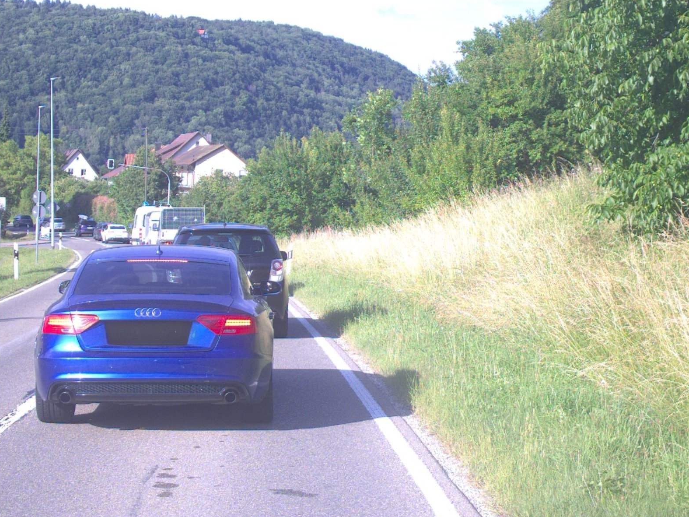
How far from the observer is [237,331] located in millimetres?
10780

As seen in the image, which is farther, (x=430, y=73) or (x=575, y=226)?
(x=430, y=73)

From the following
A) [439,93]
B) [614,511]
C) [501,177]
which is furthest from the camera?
[439,93]

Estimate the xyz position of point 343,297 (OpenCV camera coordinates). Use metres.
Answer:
(-0.03, 0.75, 29.50)

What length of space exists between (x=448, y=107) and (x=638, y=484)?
144ft

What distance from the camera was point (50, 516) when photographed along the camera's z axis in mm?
7965

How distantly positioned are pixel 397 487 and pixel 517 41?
162 feet

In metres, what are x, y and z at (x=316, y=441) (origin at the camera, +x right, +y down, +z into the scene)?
(-0.20, 1.31, 10.81)

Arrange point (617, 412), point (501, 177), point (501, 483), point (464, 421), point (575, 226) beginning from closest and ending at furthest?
point (501, 483), point (617, 412), point (464, 421), point (575, 226), point (501, 177)

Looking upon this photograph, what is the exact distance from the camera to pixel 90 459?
9.93m

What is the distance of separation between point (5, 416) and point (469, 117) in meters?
43.2

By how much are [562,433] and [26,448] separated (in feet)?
12.1

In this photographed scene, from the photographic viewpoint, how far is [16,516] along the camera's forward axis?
25.9 feet

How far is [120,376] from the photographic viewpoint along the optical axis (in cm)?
1056

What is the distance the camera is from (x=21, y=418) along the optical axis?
39.4 ft

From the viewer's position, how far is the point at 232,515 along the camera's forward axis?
315 inches

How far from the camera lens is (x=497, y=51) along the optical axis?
2260 inches

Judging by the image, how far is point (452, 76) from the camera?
193ft

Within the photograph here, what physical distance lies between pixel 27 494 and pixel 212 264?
3.19m

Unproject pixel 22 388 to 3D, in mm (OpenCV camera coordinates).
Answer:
(-3036, 1224, 14114)

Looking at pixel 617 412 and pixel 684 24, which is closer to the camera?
pixel 617 412

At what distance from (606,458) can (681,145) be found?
15.0 meters

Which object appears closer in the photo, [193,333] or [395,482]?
[395,482]
